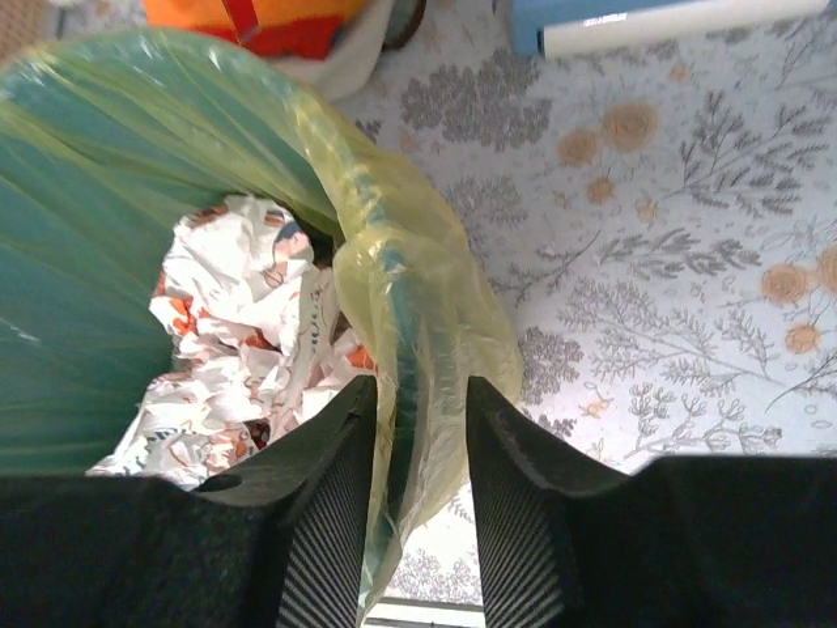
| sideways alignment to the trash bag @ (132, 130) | left: 5.1 in |
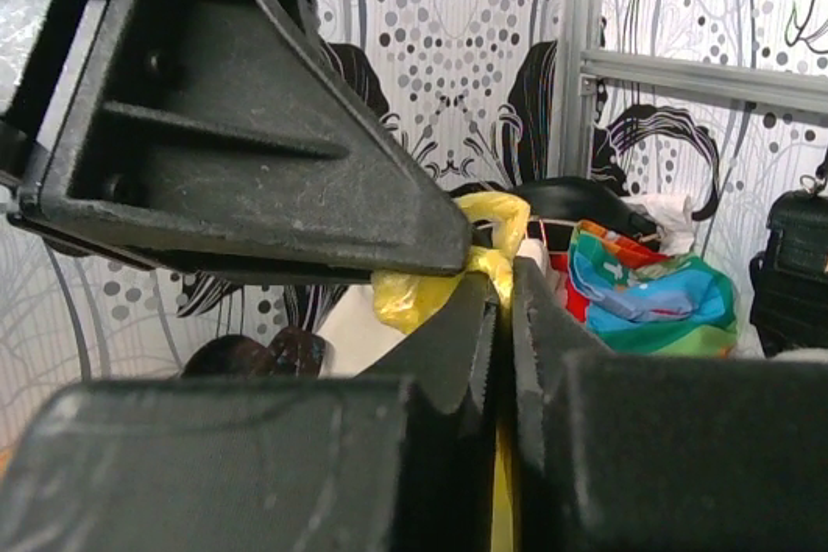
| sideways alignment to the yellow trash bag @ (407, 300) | left: 0.8 in |
